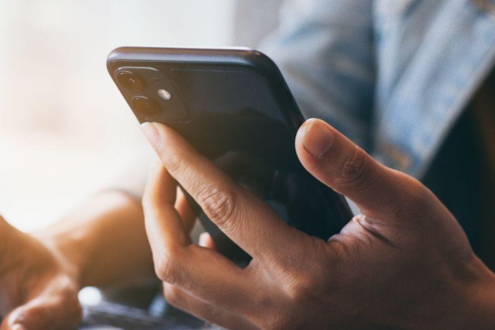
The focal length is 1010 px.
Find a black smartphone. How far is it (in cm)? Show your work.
Position in the image: (231, 128)
Edges: (121, 48), (340, 229)
Span in pixels = sqrt((340 - 121)^2 + (229 - 48)^2) = 284 px
Real span: about 13.8 cm
Depth = focal length * real span / span in pixels = 1010 * 13.8 / 284 = 49.1 cm
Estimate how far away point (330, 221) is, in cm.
50.7
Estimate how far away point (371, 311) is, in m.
0.507
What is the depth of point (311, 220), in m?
0.514
